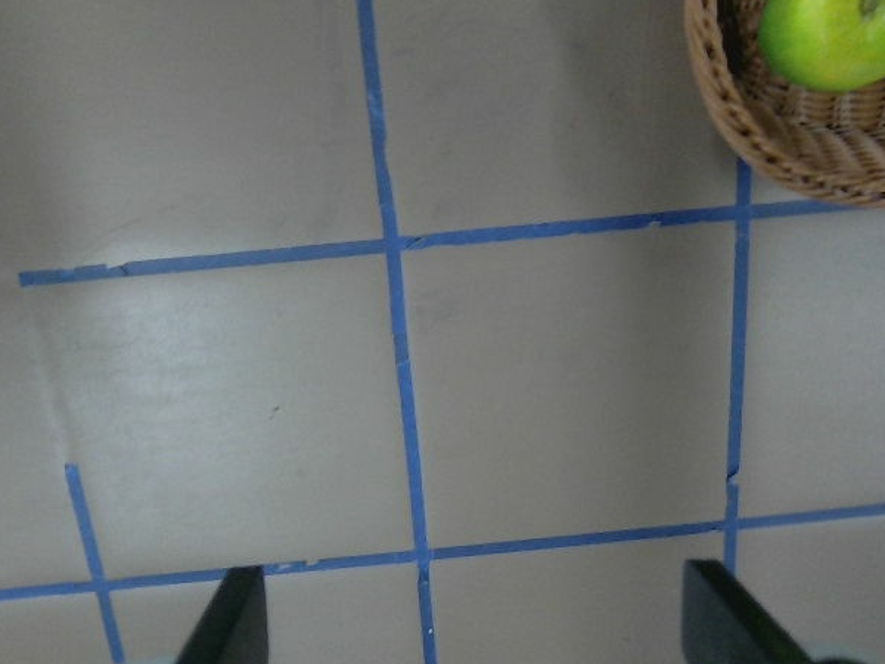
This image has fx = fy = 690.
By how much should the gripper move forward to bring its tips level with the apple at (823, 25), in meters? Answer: 0.223 meters.
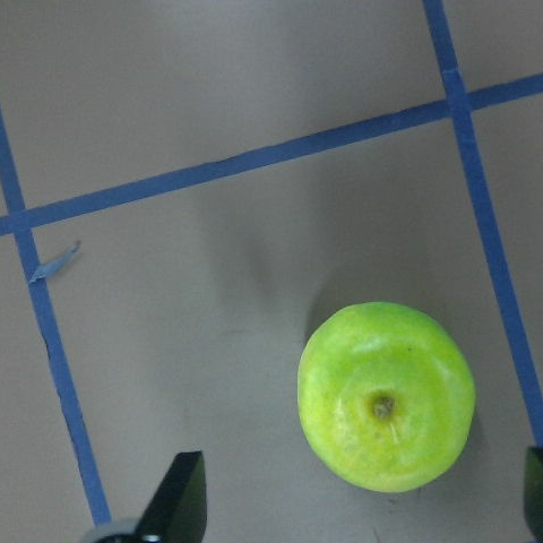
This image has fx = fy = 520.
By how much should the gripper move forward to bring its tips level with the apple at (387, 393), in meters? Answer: 0.058 meters.
